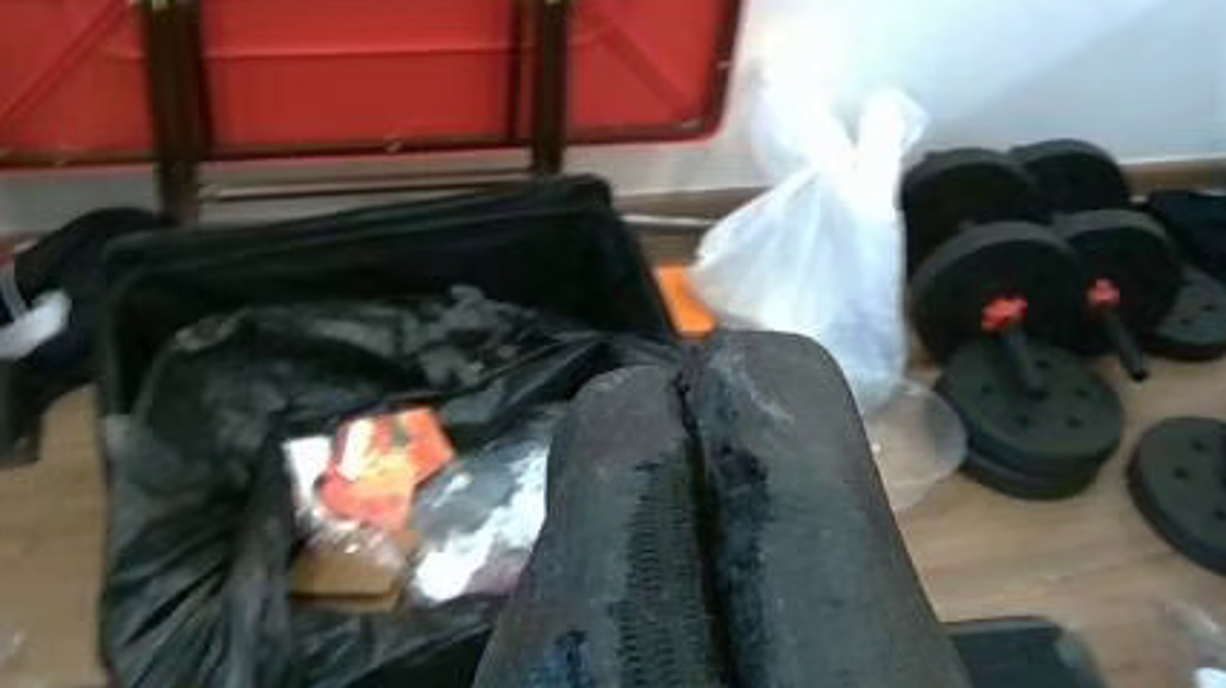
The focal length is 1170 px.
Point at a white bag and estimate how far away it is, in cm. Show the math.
Position in the image: (807, 257)
Edges: (706, 235), (901, 253)
Span in the image = sqrt((901 - 706)^2 + (253 - 235)^2) = 196 px
True span ≈ 22.1 cm
Distance from the camera = focal length * true span / span in the image = 1170 * 22.1 / 196 = 131.9 cm
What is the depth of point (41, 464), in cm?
114.7
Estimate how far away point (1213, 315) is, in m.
1.48
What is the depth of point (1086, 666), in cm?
106.6
